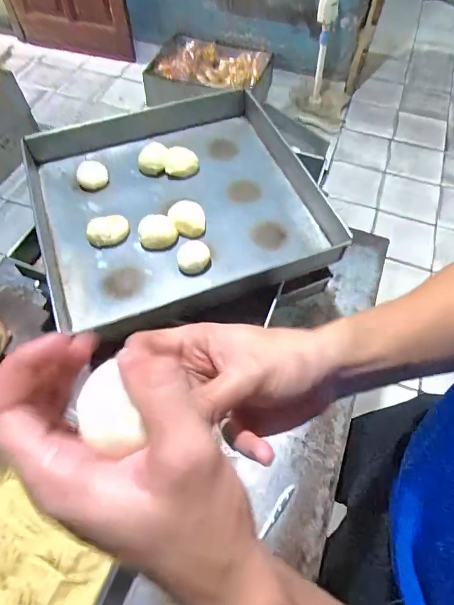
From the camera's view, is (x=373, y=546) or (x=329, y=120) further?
(x=329, y=120)

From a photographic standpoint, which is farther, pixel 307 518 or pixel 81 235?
pixel 81 235

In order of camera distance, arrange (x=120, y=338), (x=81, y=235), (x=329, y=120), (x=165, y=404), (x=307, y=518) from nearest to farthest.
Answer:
(x=165, y=404) → (x=120, y=338) → (x=307, y=518) → (x=81, y=235) → (x=329, y=120)

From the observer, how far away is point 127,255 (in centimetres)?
64.2

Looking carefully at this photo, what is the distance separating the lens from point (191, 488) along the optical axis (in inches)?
5.70

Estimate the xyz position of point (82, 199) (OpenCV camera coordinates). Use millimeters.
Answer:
(-281, -201, 741)

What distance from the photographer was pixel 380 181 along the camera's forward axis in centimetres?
221.0

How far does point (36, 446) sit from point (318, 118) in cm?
257.1

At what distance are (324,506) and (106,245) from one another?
1.879 ft

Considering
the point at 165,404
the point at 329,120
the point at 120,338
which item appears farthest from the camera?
the point at 329,120

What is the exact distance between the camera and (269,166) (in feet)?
2.548

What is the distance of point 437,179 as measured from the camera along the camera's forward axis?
2.229 m

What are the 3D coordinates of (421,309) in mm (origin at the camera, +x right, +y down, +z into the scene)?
(152, 5, 297)

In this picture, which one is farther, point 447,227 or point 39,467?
point 447,227

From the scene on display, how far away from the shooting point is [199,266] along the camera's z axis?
61.6cm

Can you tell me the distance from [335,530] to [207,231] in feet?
1.789

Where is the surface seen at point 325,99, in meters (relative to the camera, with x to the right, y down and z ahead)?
(0.649, -1.345, 2.514)

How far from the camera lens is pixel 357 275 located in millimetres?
858

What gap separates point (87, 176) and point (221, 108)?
13.52 inches

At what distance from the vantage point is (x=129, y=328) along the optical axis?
1.785ft

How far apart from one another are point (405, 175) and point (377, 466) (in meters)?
1.975

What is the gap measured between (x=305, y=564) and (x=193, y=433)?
0.576 metres

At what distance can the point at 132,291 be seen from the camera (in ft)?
2.051
